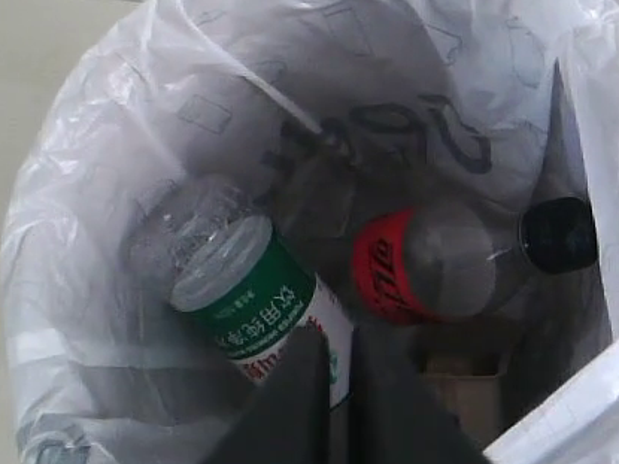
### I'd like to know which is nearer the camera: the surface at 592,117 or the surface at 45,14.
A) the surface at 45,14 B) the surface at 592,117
B

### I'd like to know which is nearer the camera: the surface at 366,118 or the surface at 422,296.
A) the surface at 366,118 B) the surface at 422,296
B

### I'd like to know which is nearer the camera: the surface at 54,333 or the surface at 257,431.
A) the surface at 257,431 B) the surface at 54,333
A

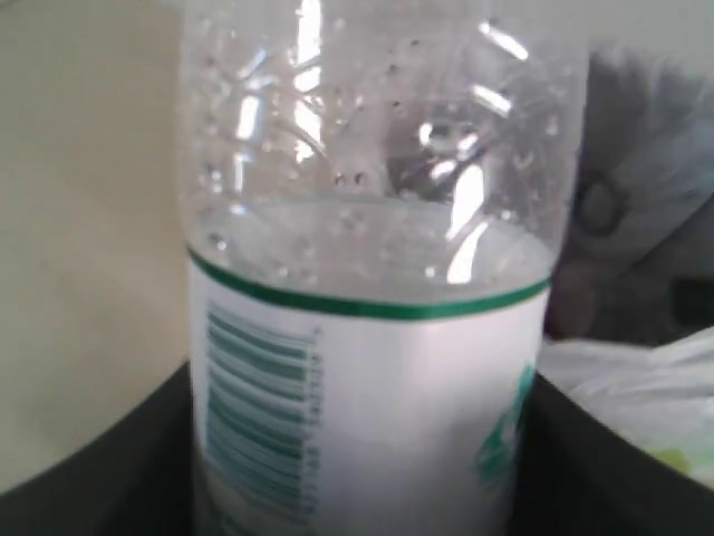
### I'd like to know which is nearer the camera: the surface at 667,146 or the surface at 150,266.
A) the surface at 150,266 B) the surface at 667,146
B

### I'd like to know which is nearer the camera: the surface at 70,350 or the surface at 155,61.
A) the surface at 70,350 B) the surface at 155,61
A

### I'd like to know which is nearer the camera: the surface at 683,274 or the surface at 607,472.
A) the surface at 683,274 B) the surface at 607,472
B

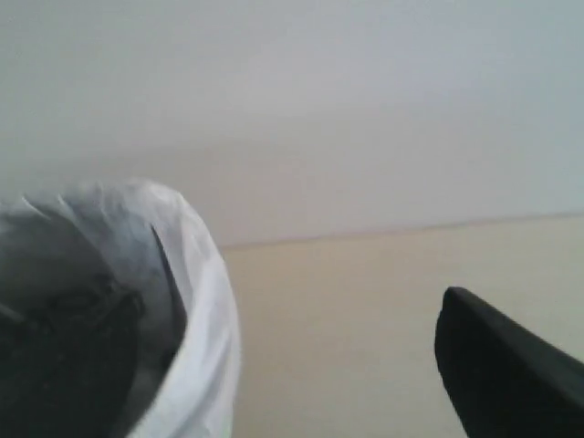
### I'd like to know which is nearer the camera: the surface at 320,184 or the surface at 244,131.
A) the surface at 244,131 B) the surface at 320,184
A

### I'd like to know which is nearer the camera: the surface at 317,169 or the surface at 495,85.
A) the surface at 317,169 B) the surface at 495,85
B

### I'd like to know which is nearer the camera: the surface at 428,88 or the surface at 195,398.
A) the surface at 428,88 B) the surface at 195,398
B

